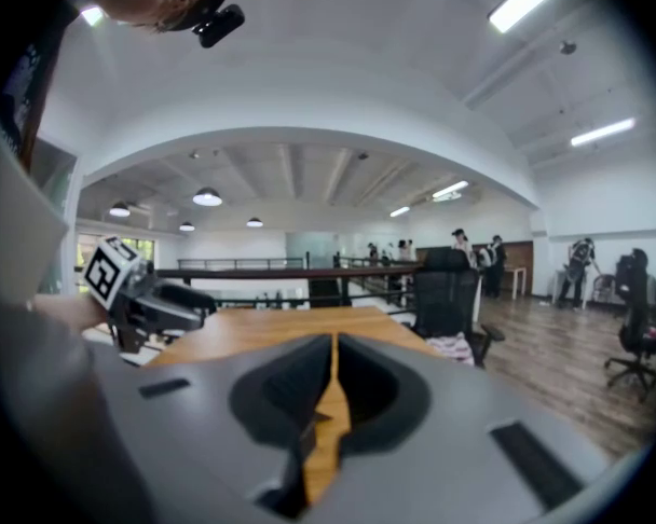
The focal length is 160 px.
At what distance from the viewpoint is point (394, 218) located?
273.90 inches

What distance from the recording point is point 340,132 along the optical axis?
1179 mm

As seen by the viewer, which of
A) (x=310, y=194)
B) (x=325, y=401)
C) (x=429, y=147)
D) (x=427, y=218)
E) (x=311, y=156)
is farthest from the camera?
(x=310, y=194)

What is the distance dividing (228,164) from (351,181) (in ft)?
12.897

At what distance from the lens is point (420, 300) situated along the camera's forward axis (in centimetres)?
110.5

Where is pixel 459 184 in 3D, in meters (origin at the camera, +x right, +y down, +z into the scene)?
(3.330, -1.944, 3.197)

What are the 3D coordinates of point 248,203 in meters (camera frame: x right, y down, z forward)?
(-3.502, -2.562, 6.529)

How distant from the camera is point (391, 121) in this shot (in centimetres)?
124.4

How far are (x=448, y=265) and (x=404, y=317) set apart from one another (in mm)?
1671

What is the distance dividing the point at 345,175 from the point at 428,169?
2.495m

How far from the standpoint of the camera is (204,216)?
6.273 meters

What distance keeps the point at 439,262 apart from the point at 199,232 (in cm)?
856.8

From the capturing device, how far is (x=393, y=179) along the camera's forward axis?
4.563m

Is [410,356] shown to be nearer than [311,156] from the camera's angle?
Yes

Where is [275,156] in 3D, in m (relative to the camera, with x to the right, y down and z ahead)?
(-1.453, -2.869, 3.877)

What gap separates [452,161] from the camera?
1.368m

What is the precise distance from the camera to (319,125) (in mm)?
1139

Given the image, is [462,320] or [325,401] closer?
[325,401]

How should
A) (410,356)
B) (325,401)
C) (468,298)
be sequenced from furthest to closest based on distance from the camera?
(468,298)
(325,401)
(410,356)

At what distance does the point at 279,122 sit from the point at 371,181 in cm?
468.6

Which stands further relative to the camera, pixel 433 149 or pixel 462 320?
pixel 433 149

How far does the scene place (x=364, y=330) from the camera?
0.702 metres

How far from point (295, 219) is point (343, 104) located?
5.883m
